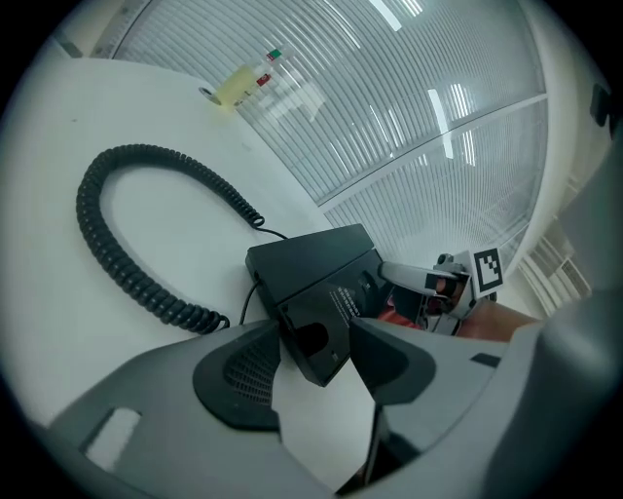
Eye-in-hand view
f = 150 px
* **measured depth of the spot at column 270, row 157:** 32.3 cm
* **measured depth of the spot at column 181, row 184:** 9.2 cm
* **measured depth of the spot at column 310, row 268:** 11.8 cm
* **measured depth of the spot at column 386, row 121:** 34.2 cm
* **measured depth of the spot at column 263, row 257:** 10.8 cm
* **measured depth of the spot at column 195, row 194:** 10.3 cm
